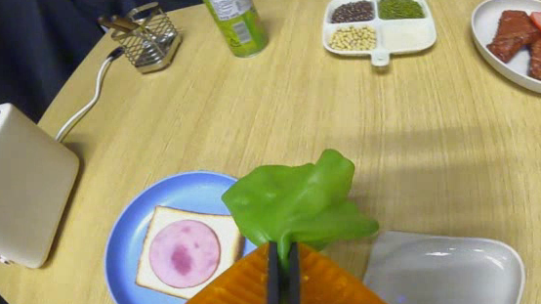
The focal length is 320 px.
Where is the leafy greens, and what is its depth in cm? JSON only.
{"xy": [299, 202], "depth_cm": 15.5}
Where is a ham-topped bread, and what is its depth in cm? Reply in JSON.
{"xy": [185, 252], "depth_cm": 26.0}
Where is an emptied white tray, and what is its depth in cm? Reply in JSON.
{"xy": [462, 285], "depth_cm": 18.9}
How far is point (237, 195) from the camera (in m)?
0.171
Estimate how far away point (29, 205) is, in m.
0.306
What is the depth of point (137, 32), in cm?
46.3
